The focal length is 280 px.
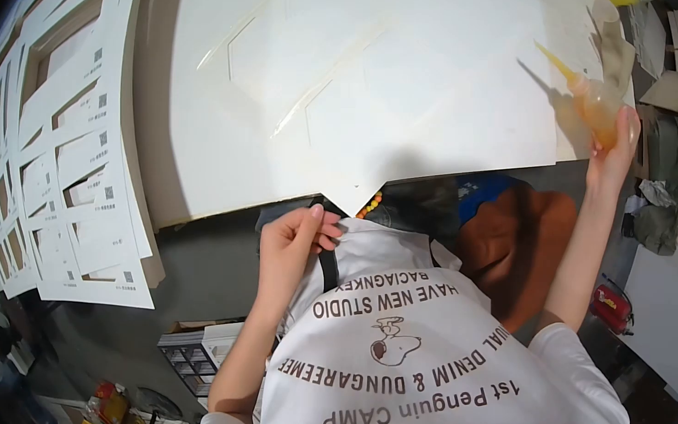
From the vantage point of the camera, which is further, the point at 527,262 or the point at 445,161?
the point at 527,262

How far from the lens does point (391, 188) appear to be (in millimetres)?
410

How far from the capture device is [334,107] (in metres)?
0.283

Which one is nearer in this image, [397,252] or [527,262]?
[397,252]

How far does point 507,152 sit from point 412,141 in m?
0.129

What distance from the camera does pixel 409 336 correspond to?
21.8 cm

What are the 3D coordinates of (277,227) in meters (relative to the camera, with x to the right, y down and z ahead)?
(-0.066, 0.016, 0.297)

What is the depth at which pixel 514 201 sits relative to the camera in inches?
25.97

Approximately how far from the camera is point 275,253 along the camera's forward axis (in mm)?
291

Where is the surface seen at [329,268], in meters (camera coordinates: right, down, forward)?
(-0.013, 0.070, 0.347)

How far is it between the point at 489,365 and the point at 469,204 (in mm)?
718

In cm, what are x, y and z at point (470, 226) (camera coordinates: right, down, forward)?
(34.7, 3.5, 68.6)

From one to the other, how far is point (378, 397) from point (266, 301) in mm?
162

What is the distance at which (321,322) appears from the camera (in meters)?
0.250

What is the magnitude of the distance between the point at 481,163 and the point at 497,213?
443mm

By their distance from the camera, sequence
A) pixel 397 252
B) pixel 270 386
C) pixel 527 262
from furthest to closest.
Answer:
pixel 527 262 → pixel 397 252 → pixel 270 386

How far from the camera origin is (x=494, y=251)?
1.997ft

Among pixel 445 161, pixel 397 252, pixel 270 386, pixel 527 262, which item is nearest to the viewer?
pixel 270 386

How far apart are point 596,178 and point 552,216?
15.20 inches

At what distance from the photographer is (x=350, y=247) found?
35.4 centimetres

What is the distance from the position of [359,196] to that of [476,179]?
732 millimetres

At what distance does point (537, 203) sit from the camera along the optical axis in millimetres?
607
